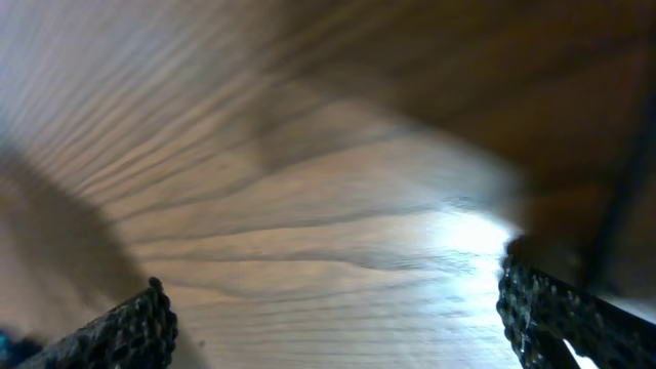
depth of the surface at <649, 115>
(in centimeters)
7.0
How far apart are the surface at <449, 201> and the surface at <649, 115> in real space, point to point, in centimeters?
4.7
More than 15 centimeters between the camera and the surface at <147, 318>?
nope
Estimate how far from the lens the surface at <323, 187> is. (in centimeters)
11.7
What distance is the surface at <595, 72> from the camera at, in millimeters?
72
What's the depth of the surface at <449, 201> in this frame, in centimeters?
9.7
